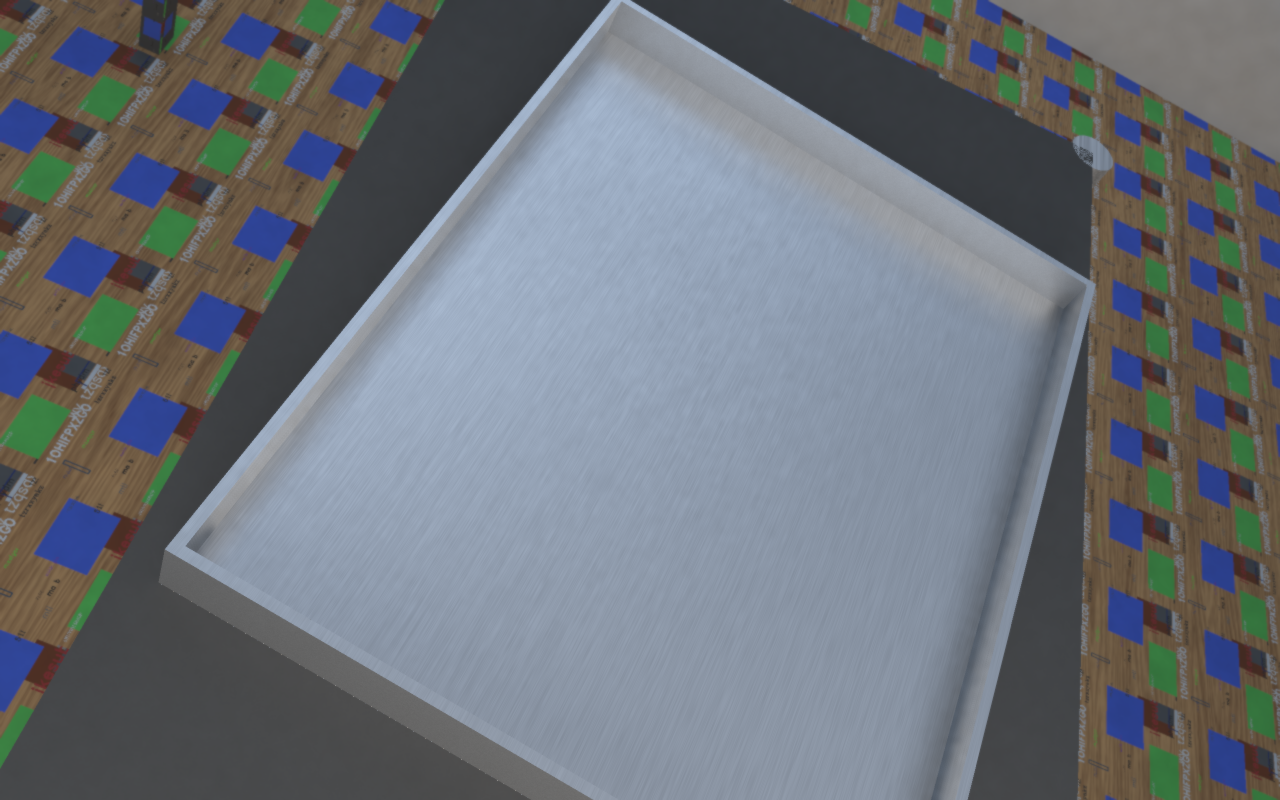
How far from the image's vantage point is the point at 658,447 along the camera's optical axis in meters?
0.433

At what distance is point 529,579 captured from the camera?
1.278 ft

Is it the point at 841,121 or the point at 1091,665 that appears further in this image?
the point at 1091,665

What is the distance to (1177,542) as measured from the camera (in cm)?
254.3

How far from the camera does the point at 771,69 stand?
57.1 cm

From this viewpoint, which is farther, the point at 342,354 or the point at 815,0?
the point at 815,0

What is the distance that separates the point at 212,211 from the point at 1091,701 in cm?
165.2

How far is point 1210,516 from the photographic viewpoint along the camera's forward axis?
2.617m

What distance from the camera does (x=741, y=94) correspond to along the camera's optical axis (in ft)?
1.761

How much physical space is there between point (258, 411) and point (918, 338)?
24.6cm

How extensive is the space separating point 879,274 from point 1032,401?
2.96 inches

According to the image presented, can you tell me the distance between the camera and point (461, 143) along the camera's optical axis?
481 mm

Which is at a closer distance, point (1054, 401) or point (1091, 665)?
point (1054, 401)

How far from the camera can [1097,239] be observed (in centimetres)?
298.7

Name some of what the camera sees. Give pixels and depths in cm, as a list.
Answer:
- tray (666,454): 43.3 cm

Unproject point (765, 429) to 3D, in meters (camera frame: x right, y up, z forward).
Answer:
(0.042, -0.010, 0.454)

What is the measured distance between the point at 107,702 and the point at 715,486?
7.53 inches

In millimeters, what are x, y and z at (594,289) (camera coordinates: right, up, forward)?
(-16, 38, 461)
